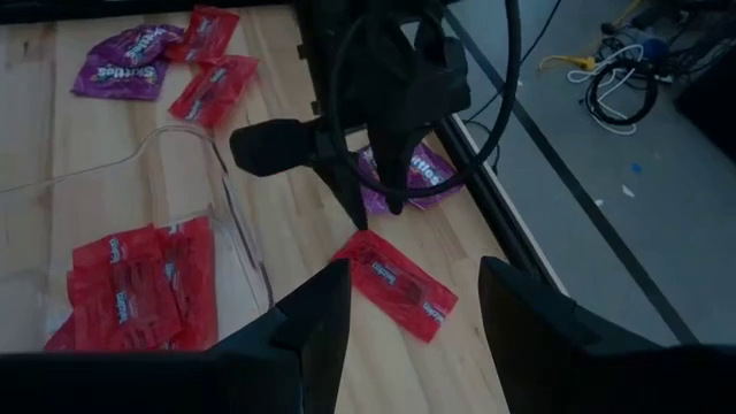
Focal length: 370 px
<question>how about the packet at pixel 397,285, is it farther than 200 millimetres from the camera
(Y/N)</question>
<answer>Y</answer>
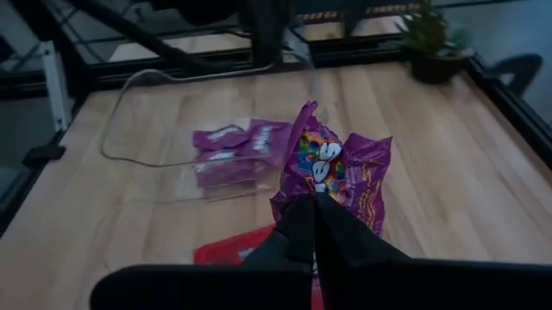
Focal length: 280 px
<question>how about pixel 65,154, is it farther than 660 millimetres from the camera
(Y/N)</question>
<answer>N</answer>
